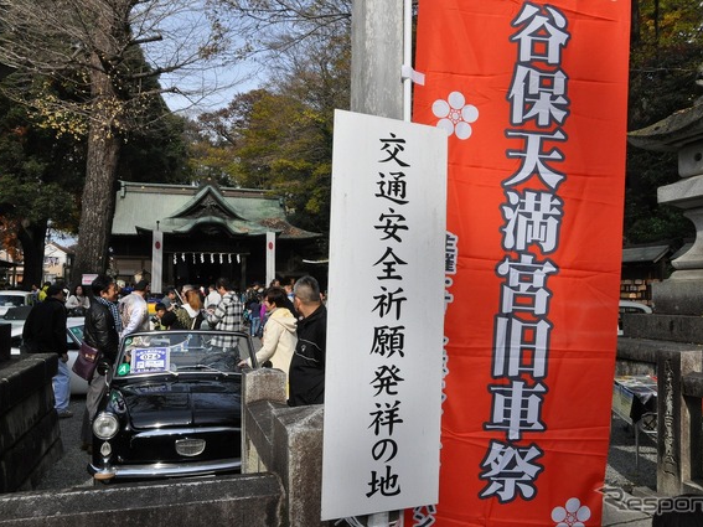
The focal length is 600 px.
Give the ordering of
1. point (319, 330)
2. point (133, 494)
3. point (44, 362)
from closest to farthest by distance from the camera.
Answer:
1. point (133, 494)
2. point (319, 330)
3. point (44, 362)

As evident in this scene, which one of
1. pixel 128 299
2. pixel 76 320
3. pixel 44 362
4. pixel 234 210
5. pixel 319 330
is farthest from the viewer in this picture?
pixel 234 210

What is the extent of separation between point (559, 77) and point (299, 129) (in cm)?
2083

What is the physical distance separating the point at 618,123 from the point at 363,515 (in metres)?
2.12

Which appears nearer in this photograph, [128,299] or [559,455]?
[559,455]

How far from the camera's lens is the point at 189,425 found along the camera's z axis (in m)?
4.71

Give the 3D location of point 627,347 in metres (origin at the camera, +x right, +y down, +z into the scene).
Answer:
(2.56, 0.78, 5.50)

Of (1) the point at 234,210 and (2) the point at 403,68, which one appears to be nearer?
(2) the point at 403,68

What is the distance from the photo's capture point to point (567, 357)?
2.76 m

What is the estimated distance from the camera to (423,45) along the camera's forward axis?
2717 mm

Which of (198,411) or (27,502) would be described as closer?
(27,502)

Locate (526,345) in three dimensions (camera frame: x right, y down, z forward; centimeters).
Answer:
(80, 37, 271)

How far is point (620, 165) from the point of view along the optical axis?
112 inches

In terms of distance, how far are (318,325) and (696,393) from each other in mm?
2654

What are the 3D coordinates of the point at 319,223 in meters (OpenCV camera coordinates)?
(-1.58, -1.95, 29.52)

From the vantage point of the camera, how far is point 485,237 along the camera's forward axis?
8.81ft

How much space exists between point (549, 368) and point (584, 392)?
22 cm

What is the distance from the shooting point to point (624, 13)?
293 centimetres

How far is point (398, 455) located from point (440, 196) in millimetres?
974

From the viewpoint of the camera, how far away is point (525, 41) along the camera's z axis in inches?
108

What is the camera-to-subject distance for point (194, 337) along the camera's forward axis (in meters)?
6.05

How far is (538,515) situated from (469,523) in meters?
0.34

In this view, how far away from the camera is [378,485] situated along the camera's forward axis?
6.99 feet
